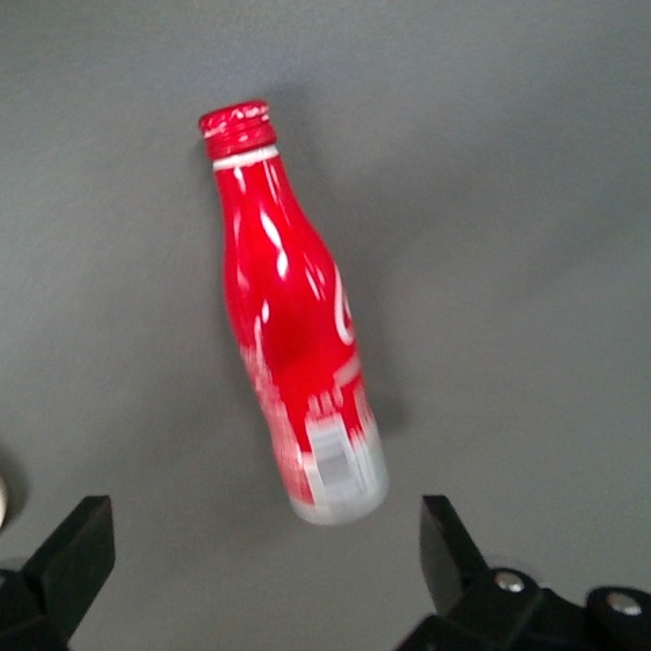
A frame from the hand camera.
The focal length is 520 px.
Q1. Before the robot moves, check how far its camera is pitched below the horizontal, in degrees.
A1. 69 degrees

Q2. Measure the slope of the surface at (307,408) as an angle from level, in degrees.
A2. 9 degrees

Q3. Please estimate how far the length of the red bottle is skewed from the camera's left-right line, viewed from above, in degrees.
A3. 76 degrees

